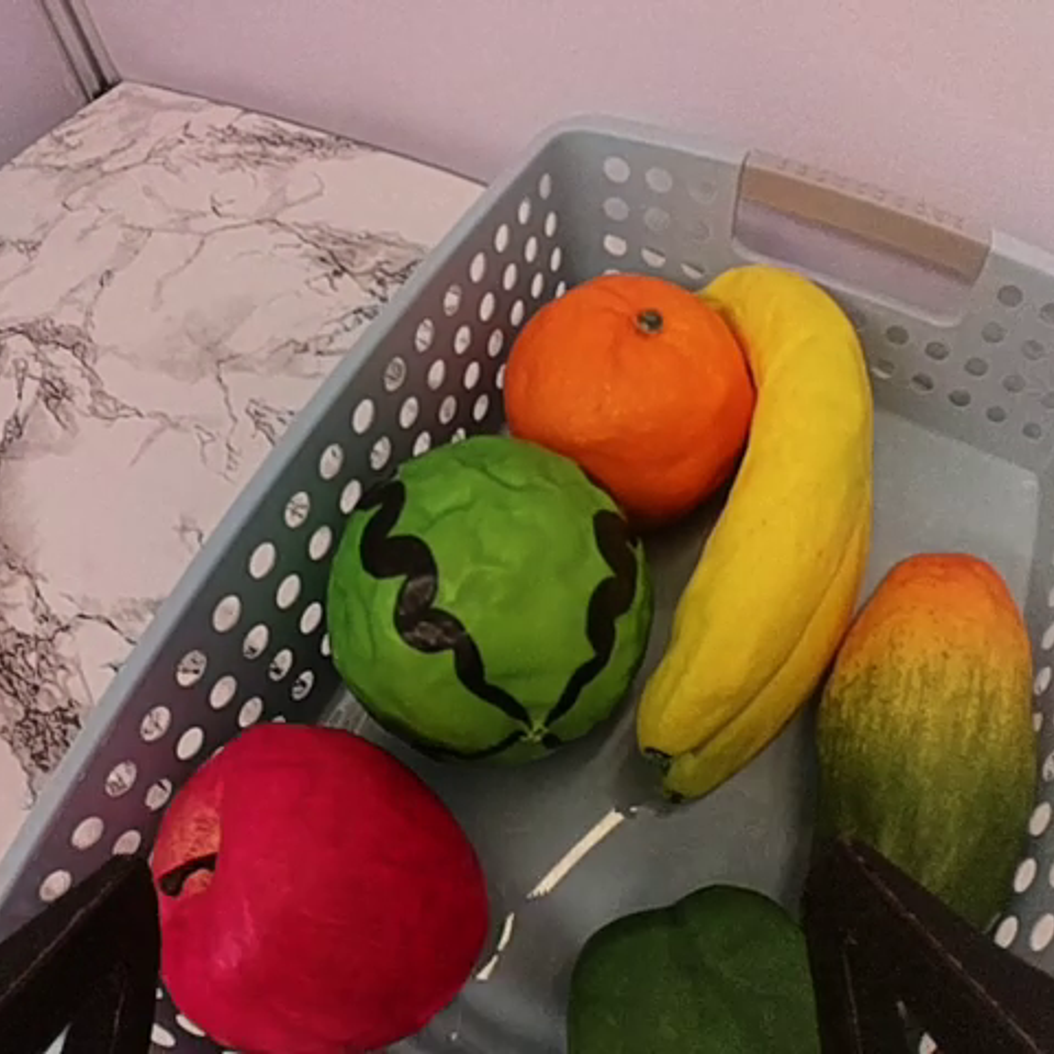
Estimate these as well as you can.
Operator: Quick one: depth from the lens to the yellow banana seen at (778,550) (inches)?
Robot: approximately 6.3 inches
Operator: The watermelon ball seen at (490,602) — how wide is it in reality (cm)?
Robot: approximately 7.0 centimetres
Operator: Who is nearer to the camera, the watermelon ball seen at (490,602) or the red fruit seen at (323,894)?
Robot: the red fruit
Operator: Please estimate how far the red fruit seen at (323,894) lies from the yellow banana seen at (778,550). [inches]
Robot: approximately 4.7 inches
